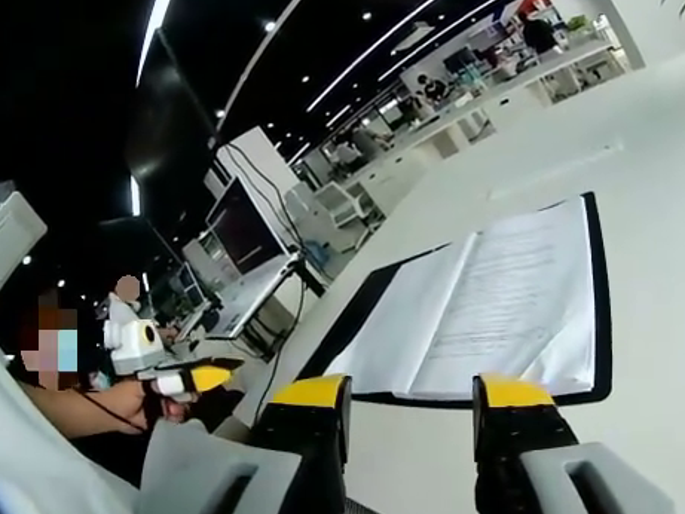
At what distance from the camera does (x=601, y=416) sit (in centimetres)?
13.9

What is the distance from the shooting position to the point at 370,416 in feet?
1.06

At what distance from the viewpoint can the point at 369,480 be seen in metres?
0.25

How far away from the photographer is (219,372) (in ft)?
1.15

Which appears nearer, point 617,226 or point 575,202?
point 617,226

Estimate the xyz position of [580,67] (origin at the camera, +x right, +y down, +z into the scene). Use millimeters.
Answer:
(2892, -2453, 2581)

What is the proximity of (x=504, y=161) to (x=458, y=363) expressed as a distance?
626mm

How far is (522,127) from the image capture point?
846mm

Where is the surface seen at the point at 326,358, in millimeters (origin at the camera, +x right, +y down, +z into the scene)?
(-33, 174, 523)

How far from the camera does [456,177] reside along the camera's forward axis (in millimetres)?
872

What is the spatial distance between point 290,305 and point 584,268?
7.091 feet

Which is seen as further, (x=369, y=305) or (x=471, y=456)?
(x=369, y=305)

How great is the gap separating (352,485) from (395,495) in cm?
5.7

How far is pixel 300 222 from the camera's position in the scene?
4.32 meters

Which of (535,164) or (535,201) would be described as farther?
(535,164)

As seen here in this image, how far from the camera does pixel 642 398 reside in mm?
120

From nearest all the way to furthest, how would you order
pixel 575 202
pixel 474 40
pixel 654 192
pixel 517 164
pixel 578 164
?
pixel 654 192
pixel 575 202
pixel 578 164
pixel 517 164
pixel 474 40

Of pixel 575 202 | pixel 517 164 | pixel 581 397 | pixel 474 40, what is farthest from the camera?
pixel 474 40

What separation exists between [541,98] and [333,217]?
2.63 m

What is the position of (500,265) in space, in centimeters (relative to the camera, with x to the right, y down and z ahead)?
(19.6, 1.2, 35.8)

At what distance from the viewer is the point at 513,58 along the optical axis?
11.134ft

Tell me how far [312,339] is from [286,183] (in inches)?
174.47

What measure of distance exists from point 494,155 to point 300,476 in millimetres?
936
